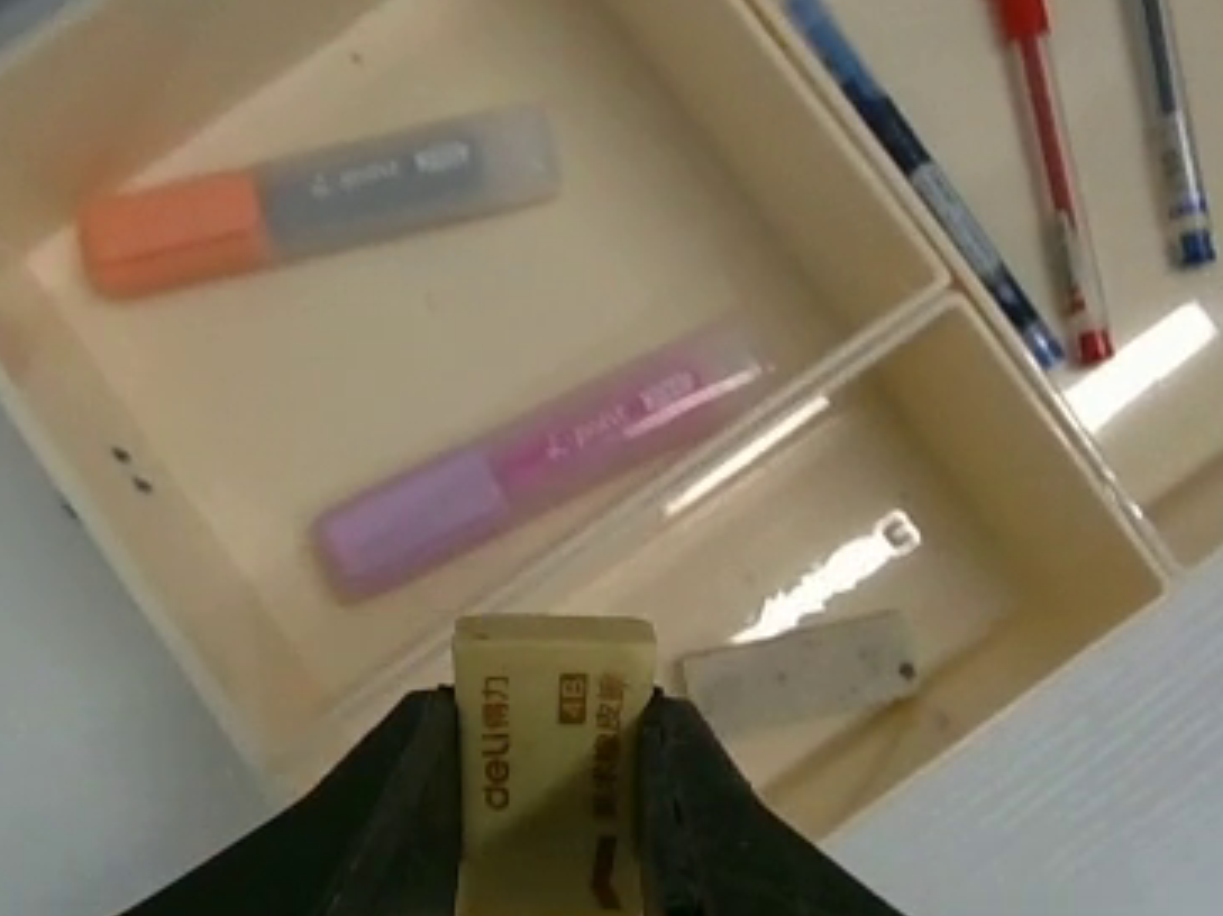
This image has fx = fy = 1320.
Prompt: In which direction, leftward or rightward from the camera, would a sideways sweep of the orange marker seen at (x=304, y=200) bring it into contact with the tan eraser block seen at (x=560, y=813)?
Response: Rightward.

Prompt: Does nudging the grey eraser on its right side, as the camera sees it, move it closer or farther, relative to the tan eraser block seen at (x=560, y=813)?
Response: Closer.

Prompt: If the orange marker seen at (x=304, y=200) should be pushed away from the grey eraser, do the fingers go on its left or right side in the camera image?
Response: Right.

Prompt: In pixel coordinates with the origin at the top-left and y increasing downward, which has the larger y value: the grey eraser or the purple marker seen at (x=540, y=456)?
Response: The grey eraser.

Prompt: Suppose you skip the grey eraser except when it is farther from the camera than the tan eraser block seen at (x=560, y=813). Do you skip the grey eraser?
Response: No.

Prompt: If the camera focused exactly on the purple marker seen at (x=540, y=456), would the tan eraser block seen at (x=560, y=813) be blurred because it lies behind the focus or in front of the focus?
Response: In front of the focus.

